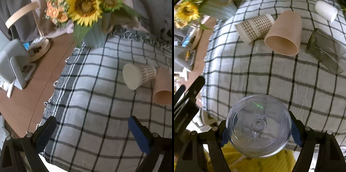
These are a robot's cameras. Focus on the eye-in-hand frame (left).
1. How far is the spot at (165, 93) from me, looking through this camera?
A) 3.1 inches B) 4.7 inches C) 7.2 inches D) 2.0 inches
C)
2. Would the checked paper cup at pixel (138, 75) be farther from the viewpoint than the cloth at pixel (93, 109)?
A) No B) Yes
A)
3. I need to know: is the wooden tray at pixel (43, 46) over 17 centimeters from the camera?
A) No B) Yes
B)
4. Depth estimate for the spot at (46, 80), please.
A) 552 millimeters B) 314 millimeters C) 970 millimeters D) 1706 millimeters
B)
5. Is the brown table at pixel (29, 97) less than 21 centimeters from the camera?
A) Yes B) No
B)
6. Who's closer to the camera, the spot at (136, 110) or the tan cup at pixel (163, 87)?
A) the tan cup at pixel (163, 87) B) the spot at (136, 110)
A)
